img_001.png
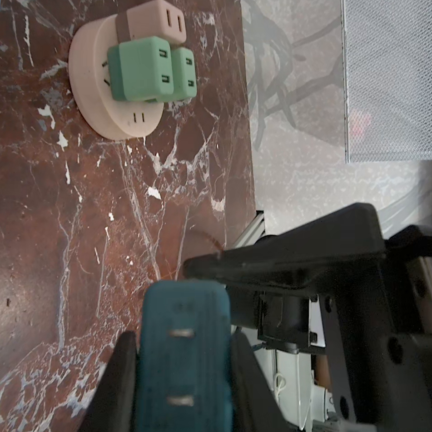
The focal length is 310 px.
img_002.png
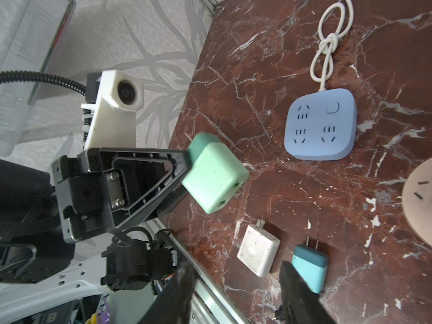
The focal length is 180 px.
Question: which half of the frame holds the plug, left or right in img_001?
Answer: left

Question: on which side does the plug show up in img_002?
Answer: right

